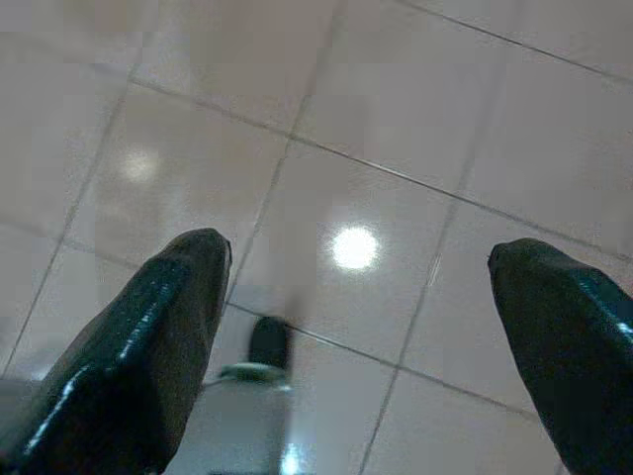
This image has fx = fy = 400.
### From where this photo was taken, how far away is point x=531, y=44 in cm? Round it.
Around 71 centimetres

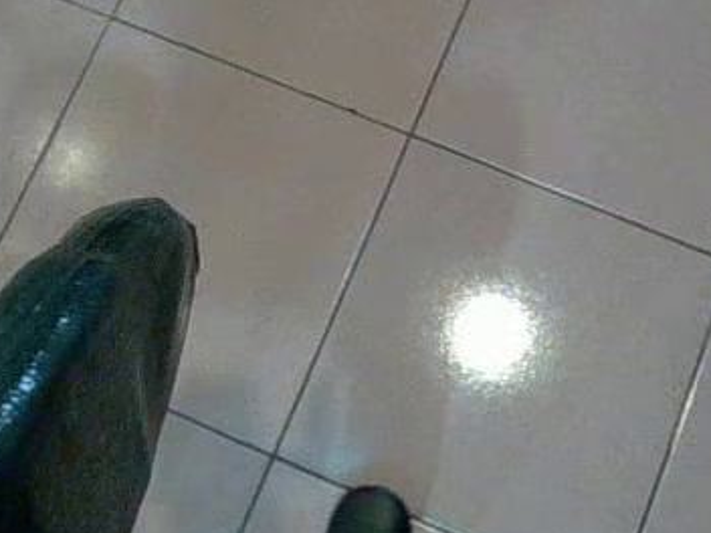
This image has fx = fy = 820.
### From where this photo was taken, how far away is point x=340, y=311 in cm? Round it.
Around 70 centimetres

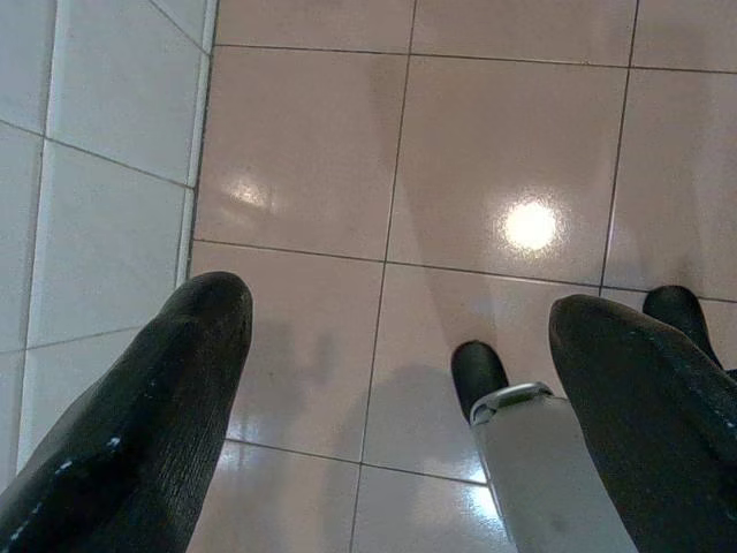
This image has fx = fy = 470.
### From where this photo was taken, how far away is point x=308, y=278 in cm? Round it.
Around 69 centimetres

